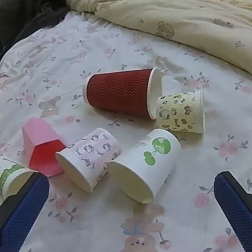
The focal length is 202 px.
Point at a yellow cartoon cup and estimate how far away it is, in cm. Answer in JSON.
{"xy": [179, 111], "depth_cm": 28.2}
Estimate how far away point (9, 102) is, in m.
0.419
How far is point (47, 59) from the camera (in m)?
0.528
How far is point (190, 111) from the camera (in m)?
0.275
